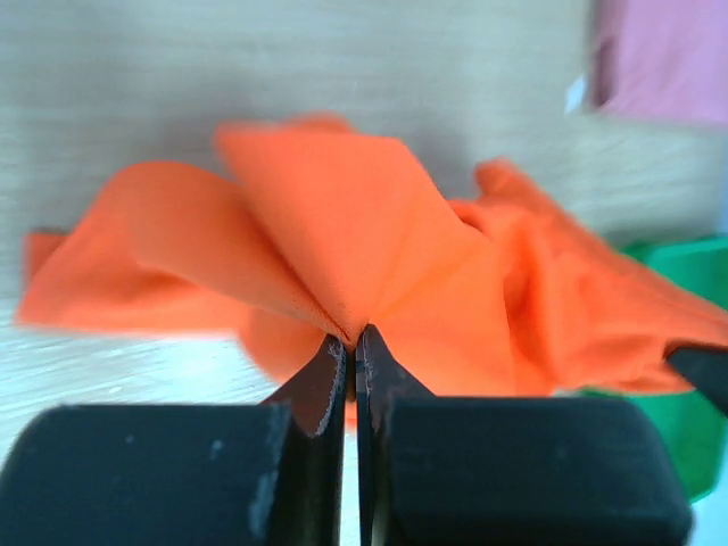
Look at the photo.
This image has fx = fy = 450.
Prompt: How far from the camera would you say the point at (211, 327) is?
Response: 315 mm

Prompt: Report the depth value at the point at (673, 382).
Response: 267 mm

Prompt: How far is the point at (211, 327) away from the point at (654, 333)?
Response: 284 mm

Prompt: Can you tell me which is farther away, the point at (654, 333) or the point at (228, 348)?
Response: The point at (228, 348)

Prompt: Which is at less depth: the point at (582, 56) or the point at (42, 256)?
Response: The point at (42, 256)

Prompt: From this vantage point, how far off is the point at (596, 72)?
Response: 465 mm

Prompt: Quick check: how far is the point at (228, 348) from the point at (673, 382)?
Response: 304 mm

